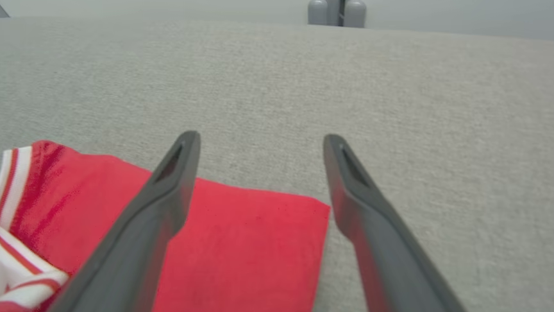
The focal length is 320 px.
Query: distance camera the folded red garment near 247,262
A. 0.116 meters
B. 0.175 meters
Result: B
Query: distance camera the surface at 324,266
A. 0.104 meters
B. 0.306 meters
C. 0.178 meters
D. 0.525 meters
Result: C
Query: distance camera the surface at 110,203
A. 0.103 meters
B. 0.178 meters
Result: B
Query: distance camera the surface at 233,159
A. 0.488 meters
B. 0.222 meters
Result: B
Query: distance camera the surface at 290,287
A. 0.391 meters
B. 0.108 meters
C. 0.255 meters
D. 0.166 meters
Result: D
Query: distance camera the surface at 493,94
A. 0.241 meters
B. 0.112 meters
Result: A
